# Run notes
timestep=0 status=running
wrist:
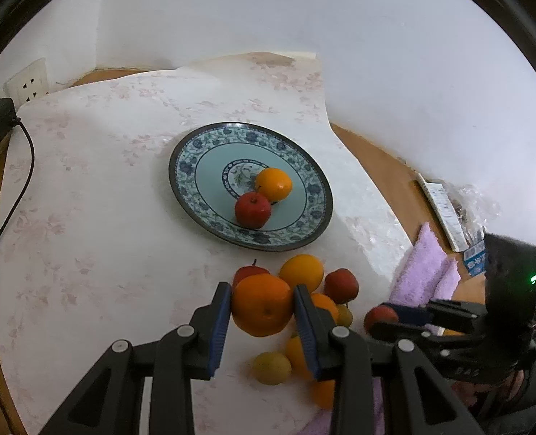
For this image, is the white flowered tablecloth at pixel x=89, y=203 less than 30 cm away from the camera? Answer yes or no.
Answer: yes
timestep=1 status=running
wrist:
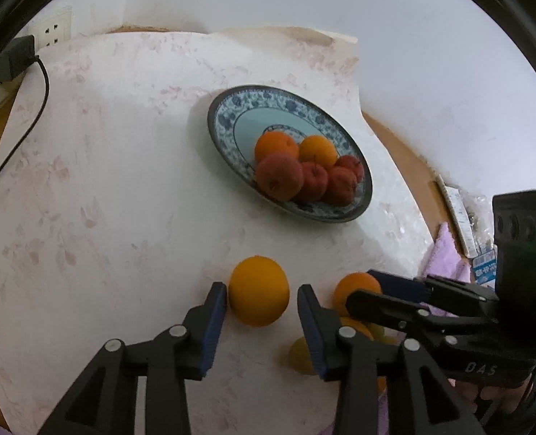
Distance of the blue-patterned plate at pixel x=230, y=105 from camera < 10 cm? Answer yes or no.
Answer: no
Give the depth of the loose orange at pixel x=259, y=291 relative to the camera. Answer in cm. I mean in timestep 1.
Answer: 10.5
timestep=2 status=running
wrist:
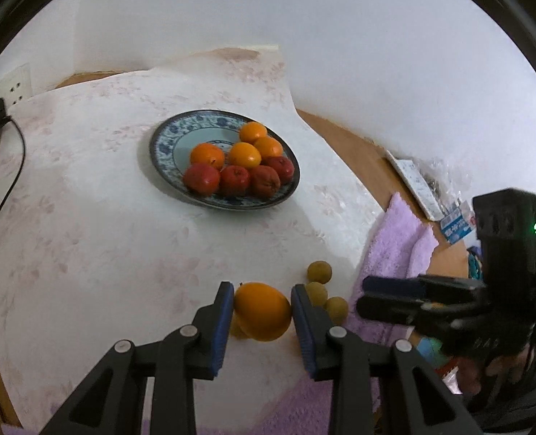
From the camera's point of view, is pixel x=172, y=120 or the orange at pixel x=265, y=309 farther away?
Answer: pixel x=172, y=120
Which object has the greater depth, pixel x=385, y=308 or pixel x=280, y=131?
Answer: pixel x=280, y=131
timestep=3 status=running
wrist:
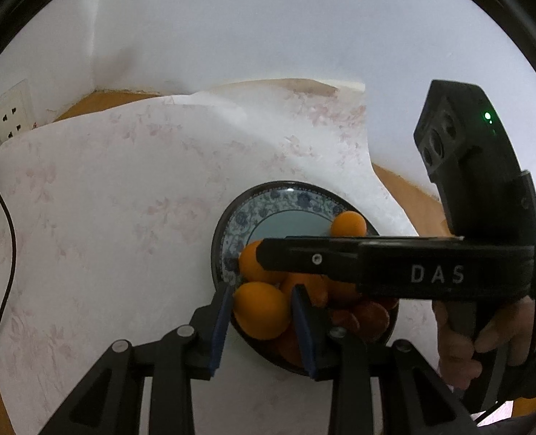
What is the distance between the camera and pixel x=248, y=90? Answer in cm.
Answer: 29.0
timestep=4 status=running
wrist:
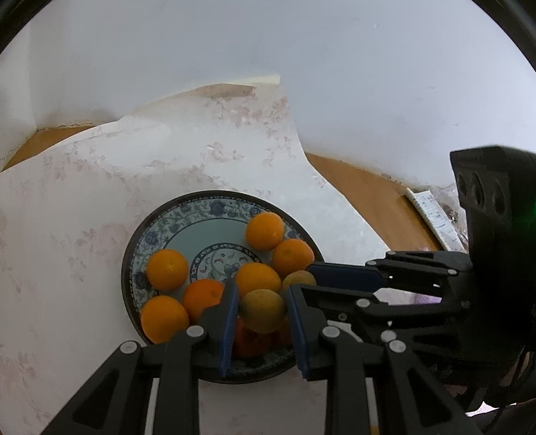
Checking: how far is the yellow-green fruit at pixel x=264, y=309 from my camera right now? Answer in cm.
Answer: 11.1
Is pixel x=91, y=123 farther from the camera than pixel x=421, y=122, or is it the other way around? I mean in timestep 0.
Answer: pixel x=421, y=122
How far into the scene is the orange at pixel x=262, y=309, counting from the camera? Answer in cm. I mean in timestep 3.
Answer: 10.9
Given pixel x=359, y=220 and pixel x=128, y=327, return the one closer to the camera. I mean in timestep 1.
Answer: pixel x=128, y=327
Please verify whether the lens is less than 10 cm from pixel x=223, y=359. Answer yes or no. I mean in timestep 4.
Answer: yes
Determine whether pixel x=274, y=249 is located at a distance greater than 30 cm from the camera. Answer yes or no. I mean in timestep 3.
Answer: no
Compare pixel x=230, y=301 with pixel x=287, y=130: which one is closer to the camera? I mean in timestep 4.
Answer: pixel x=230, y=301
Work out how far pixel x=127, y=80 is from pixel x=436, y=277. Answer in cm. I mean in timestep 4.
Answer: 42.0
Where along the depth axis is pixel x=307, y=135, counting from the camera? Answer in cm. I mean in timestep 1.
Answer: 23.4
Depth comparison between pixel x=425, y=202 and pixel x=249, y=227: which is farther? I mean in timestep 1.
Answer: pixel x=425, y=202
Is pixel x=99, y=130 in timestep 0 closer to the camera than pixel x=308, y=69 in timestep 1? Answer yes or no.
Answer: yes
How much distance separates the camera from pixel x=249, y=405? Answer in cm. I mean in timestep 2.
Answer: 11.9
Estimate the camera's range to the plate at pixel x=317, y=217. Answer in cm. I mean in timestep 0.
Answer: 23.1
